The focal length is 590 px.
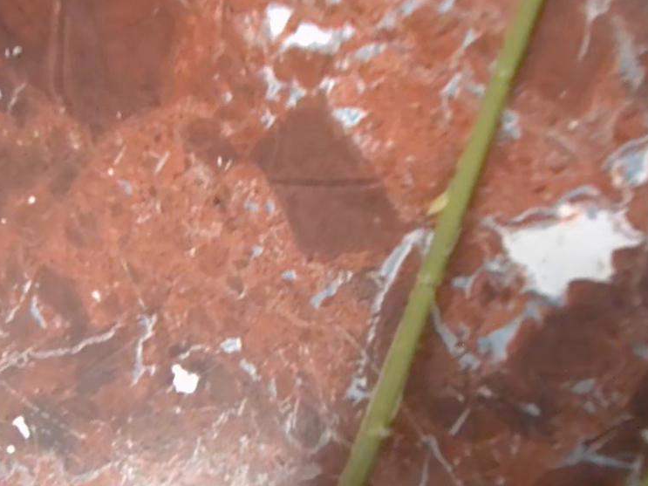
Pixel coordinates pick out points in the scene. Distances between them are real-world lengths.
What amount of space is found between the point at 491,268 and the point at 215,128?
62mm

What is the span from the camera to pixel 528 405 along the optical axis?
4.18 inches

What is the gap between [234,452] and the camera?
11.8 cm

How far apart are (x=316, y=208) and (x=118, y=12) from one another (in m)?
0.06

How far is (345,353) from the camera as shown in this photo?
0.376ft

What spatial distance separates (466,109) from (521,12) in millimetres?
19

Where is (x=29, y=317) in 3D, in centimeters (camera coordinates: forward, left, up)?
(13.2, 6.8, -1.6)

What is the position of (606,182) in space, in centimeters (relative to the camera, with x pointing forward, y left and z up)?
(10.7, -4.9, 1.0)

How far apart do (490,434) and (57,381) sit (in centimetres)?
9.3

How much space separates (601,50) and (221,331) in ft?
0.29

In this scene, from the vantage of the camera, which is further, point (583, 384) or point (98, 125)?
point (98, 125)

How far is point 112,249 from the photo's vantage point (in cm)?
12.9

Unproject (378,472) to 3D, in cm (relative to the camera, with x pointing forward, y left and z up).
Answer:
(11.1, -1.0, -4.1)

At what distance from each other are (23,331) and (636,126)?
5.21 inches

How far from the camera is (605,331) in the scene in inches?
4.11

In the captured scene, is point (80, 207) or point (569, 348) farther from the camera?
point (80, 207)

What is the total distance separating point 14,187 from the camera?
0.447 feet

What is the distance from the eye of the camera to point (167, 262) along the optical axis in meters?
0.12

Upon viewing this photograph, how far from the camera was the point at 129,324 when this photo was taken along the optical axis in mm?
126

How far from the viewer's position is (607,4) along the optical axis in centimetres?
10.9
